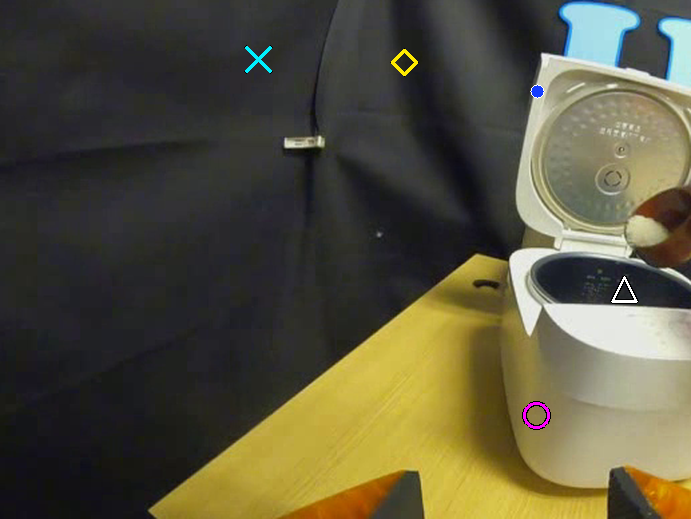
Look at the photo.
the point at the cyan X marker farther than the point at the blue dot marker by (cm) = 35.7
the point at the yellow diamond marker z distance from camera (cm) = 86.3
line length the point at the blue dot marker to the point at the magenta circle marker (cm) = 37.2
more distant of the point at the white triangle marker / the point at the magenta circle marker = point at the white triangle marker
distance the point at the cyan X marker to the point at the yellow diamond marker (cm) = 32.5
